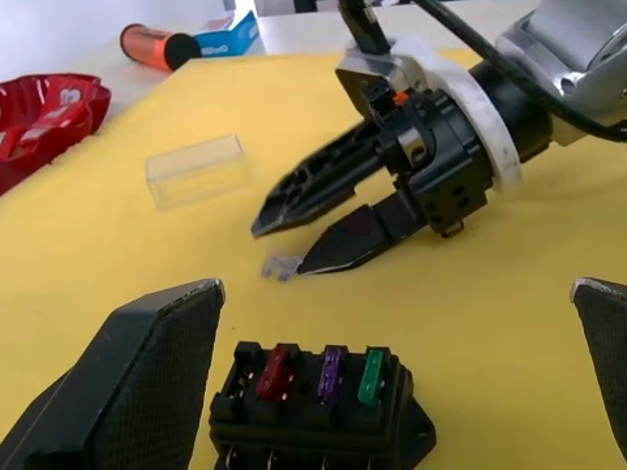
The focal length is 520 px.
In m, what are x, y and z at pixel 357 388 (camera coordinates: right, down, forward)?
(0.014, 0.050, 0.164)

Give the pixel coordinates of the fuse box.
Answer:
(320, 430)

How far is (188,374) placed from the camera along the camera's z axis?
8.4 cm

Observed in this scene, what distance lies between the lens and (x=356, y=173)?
0.762ft

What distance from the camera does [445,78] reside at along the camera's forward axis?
23.2cm

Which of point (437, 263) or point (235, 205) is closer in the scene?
point (437, 263)

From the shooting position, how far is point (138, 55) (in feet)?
2.17

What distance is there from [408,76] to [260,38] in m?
0.52

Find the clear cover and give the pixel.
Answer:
[198, 171]

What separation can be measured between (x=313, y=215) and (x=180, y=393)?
0.546 ft

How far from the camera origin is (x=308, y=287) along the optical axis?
0.835 ft

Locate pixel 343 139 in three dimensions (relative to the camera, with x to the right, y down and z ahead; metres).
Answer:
(0.014, -0.044, 0.242)

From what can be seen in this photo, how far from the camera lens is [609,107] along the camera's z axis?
0.22 metres

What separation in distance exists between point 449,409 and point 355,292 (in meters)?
0.08

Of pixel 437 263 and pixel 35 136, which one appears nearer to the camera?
pixel 437 263

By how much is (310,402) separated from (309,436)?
0.037 feet

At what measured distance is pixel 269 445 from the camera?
0.17 m

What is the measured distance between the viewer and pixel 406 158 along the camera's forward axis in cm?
22.8

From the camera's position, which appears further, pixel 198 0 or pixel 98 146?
pixel 198 0
